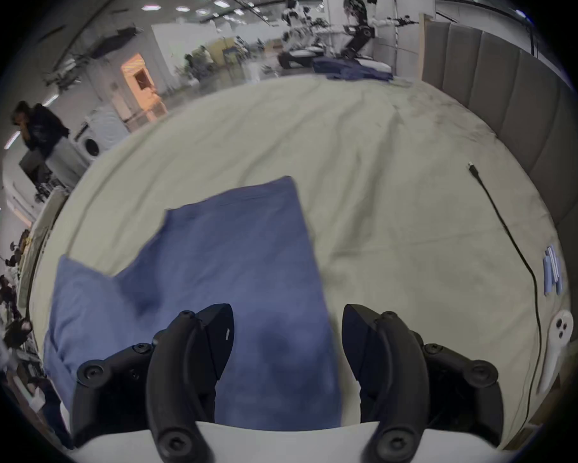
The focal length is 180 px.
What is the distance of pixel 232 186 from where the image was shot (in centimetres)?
20.0

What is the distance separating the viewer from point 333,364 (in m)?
0.099

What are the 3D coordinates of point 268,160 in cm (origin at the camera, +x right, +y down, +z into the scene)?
(-2.6, -9.0, 21.7)

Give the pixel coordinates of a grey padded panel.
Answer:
(509, 85)

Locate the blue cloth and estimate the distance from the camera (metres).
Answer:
(229, 251), 0.156 metres

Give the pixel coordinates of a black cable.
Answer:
(509, 231)

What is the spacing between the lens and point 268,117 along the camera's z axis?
0.960ft

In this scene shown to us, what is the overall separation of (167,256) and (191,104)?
62.7cm

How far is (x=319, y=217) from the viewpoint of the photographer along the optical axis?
16.2 centimetres

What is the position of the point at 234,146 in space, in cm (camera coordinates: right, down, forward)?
(-8.5, -13.2, 25.2)

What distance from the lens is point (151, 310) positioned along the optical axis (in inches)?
5.20

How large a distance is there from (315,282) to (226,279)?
7.3 centimetres

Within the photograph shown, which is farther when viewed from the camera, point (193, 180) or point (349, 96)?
point (349, 96)

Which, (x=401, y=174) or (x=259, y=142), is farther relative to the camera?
(x=259, y=142)

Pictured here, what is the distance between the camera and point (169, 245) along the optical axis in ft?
0.553

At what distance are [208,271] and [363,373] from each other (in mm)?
140

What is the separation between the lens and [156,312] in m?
0.131

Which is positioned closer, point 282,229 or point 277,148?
point 282,229

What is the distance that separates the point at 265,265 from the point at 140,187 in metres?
0.284

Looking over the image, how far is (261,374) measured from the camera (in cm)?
10.0
